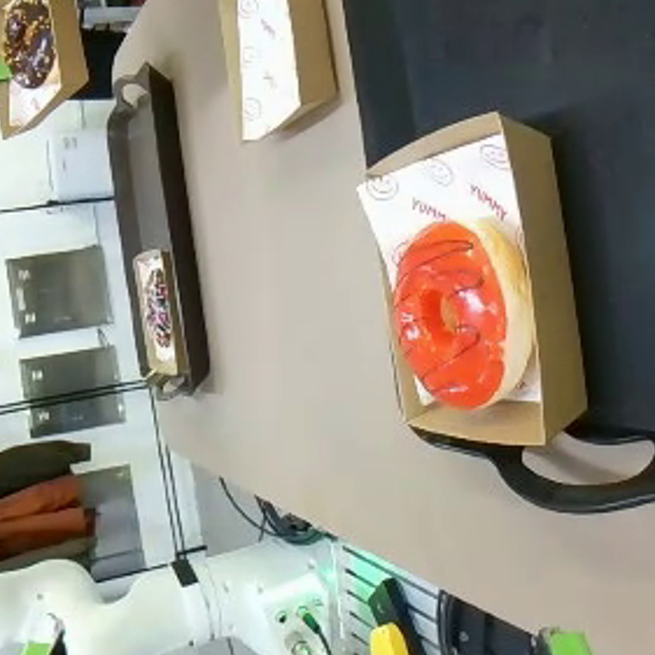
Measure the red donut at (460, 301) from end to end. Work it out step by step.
Physical size ≈ 8.9 cm
Endpoints: (463, 224), (463, 409)
Size in the image = 409 − 224 = 185 px
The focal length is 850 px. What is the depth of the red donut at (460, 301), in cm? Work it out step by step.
Distance = focal length × physical size / size in the image = 850 × 8.9 / 185 = 40.9 cm
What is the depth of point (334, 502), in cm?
68.6
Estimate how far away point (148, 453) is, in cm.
448.7
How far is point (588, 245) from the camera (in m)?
0.35
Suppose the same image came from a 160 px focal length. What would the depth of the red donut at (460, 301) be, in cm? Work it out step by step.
Distance = focal length × physical size / size in the image = 160 × 8.9 / 185 = 7.7 cm
